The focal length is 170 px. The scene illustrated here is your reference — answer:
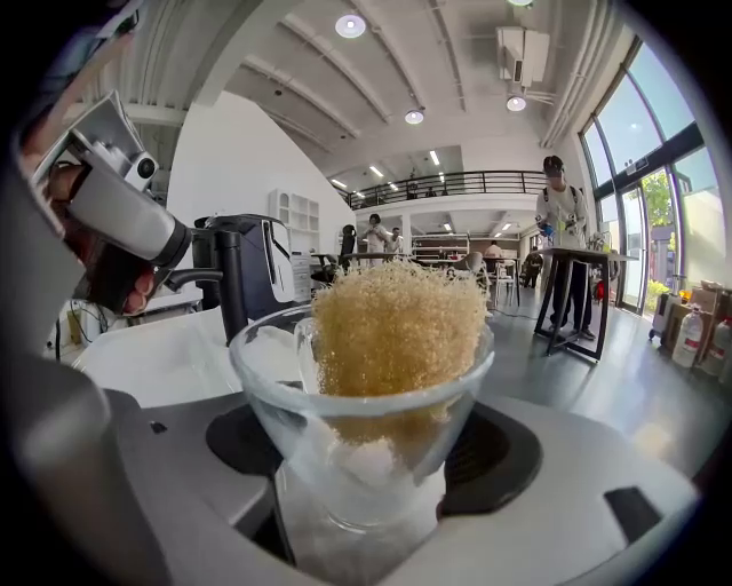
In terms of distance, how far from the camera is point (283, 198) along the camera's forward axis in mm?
2508

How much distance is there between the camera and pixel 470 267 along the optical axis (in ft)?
7.280

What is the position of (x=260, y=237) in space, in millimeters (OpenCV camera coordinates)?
(-907, -506, 1286)

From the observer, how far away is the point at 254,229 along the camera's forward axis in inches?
48.44

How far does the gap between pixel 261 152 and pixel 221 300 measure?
3.422m

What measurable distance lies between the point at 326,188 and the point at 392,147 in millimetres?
3915

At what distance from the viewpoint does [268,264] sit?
1.375 meters

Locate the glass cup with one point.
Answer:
[364,442]

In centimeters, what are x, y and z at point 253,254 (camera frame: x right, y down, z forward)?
(-94.0, -35.1, 125.5)

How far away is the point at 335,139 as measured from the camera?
5.437 meters

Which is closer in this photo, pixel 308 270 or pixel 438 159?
pixel 308 270

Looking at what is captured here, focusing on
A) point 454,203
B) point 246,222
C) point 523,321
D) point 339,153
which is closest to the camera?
point 246,222

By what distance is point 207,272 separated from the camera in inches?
7.78

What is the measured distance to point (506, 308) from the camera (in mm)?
2053

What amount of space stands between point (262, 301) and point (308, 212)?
2.369 meters

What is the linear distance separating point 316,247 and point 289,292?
77.11 inches

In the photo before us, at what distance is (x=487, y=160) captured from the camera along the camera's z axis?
12.982 feet

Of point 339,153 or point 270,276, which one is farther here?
point 339,153

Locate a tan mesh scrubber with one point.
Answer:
(395, 332)
